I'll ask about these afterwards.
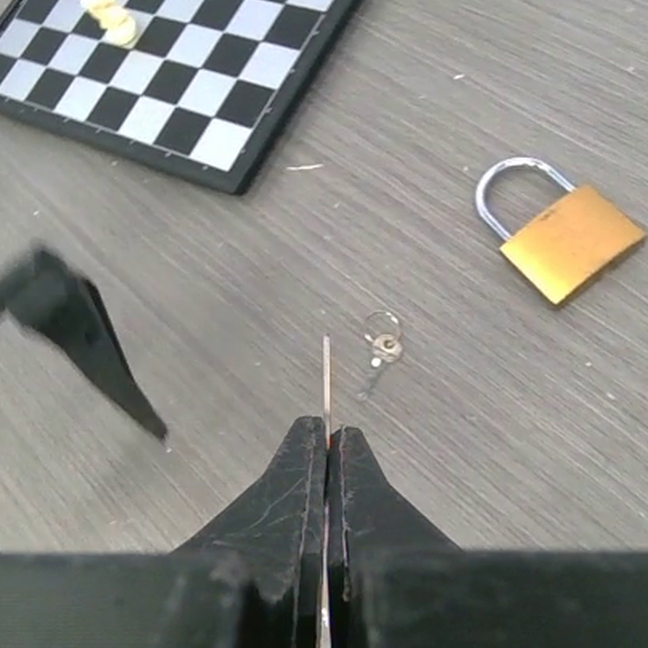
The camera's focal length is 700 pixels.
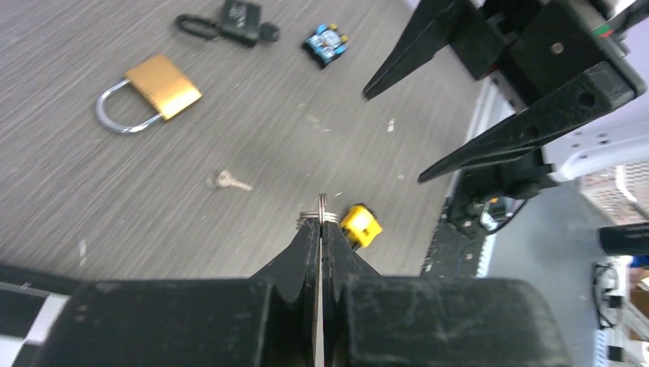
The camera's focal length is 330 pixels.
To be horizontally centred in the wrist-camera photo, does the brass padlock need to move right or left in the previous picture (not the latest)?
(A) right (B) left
B
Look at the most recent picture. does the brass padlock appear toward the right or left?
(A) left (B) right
A
